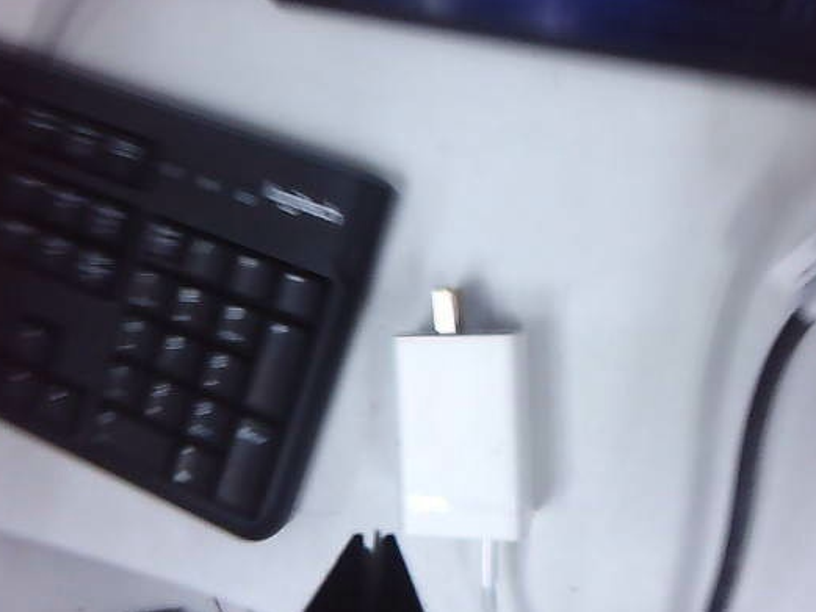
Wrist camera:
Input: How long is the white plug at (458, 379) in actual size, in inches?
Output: 3.3 in
